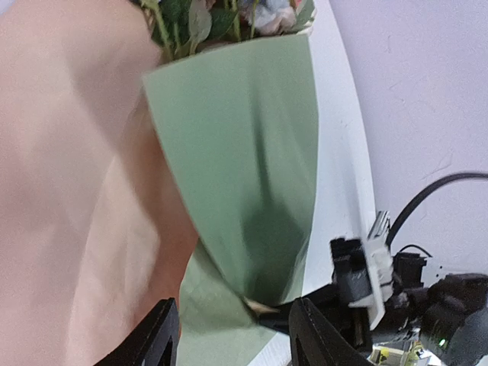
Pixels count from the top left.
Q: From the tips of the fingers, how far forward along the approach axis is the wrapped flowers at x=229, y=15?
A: Something like 6.6 inches.
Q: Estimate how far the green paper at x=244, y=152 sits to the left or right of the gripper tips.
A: Approximately 0.2 inches to the right.
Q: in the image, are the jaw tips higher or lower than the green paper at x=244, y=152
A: In the image, the jaw tips appear lower than the green paper at x=244, y=152.
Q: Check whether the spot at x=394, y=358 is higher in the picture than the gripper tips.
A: No.
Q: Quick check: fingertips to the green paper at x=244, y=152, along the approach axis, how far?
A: Around 5.0 inches forward.
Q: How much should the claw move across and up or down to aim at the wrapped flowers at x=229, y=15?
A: Approximately 0.3 inches to the left and 5.1 inches up.
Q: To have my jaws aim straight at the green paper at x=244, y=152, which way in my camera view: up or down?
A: Up in the wrist-cam view.
